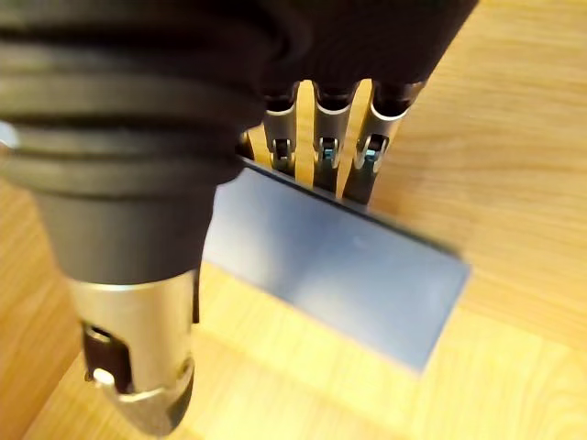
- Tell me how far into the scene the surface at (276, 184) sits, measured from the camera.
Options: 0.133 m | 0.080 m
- 0.133 m
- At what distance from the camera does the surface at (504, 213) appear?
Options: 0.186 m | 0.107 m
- 0.186 m
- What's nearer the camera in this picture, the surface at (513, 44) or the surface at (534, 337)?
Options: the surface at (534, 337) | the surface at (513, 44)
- the surface at (513, 44)
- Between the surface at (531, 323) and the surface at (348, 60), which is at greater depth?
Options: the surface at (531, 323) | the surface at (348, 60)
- the surface at (531, 323)
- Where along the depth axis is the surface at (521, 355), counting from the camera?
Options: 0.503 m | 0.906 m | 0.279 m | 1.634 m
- 0.279 m
